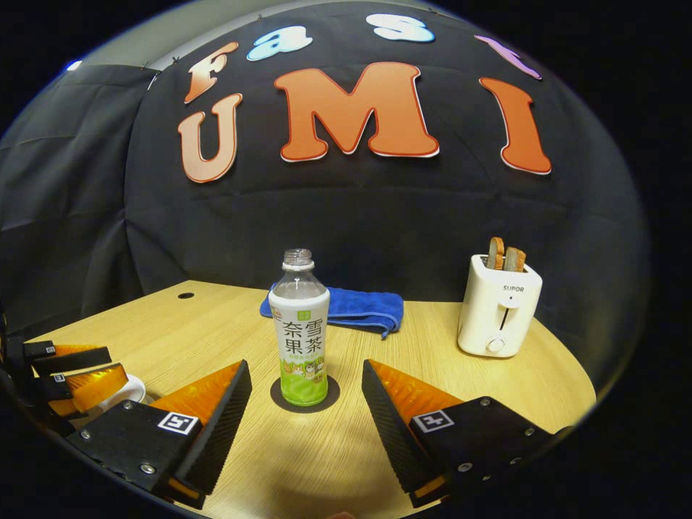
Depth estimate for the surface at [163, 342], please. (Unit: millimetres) ~297 millimetres.
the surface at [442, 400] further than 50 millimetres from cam Yes.
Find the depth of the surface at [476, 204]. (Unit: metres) ~0.389 metres.
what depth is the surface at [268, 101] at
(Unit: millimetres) ~406 millimetres.
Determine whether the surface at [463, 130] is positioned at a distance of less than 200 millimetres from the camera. No.
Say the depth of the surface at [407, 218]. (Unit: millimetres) ~436 millimetres.
